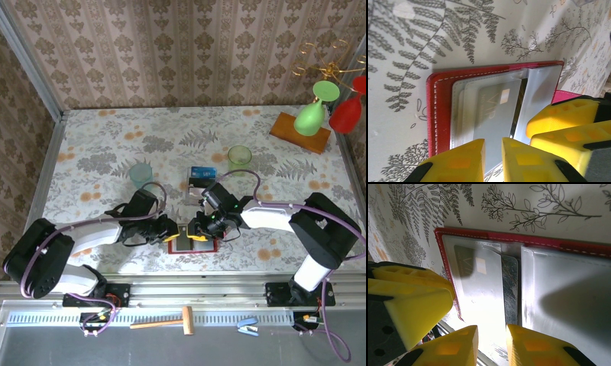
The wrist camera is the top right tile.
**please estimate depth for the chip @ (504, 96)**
Approximately 11.2cm.

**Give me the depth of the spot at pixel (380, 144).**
Estimated at 6.9cm.

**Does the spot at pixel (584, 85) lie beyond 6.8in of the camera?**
yes

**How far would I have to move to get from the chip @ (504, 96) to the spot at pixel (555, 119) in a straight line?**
They're about 5.3cm apart.

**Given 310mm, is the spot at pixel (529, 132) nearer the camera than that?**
yes

